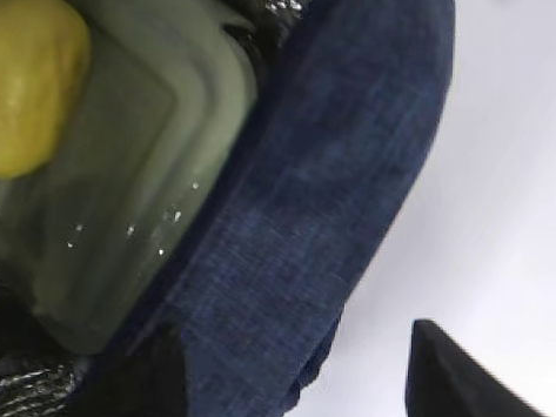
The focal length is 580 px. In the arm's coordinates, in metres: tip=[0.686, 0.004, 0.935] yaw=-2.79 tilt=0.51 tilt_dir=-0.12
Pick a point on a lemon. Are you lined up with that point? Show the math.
Lemon: pixel (5, 56)
Spot straight below the gripper: (431, 238)
Error right in the picture: about -0.114 m
Error up in the picture: about 0.070 m
Picture right, in the arm's axes = (cos(yaw), sin(yaw)) = (cos(-2.79), sin(-2.79)) = (-0.939, -0.344)
Picture up, in the arm's axes = (-sin(yaw), cos(yaw)) = (0.344, -0.939)
Move = error right * picture right + error up * picture up = -0.114 * (-0.939, -0.344) + 0.070 * (0.344, -0.939) = (0.131, -0.027) m
New position = tip + move = (0.686, 0.004) + (0.131, -0.027) = (0.817, -0.023) m
Distance to move = sqrt(0.131^2 + (-0.027)^2) = 0.134 m
Lined up (within 0.02 m)? 0.134 >= 0.02, so no
